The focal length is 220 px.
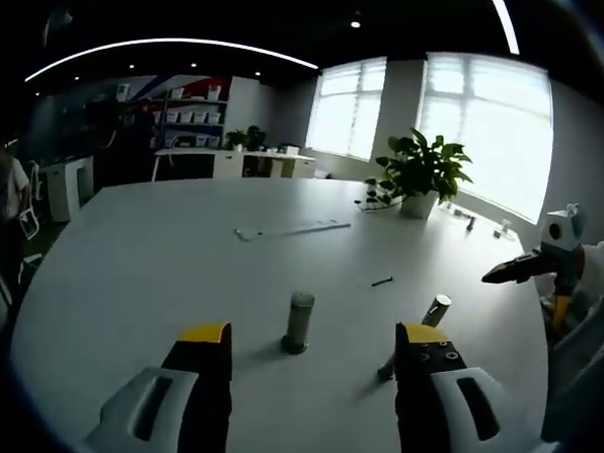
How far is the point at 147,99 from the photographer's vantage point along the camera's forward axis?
325.7 centimetres

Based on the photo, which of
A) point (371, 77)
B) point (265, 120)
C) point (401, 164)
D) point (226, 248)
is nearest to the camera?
point (226, 248)

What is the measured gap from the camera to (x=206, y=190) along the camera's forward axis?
683 millimetres

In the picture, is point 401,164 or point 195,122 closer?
point 401,164

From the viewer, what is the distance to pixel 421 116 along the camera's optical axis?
2.170m

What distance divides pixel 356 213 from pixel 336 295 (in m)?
0.436

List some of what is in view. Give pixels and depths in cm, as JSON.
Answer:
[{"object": "bare pin", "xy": [298, 322], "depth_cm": 17.0}]

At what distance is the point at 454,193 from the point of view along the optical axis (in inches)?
27.59

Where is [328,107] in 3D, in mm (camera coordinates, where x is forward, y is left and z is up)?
(3607, -489, 2242)

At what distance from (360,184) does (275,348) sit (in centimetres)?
121.5

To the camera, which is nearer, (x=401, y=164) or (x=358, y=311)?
(x=358, y=311)

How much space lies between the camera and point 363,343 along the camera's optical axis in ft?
0.665

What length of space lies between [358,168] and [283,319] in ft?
10.593

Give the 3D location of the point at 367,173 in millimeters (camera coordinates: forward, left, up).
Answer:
(3039, -968, 790)

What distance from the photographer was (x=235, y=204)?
57.9 cm

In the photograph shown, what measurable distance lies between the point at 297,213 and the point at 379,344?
428 millimetres

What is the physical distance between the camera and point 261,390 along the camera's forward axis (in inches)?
5.46

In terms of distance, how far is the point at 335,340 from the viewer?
0.672 feet
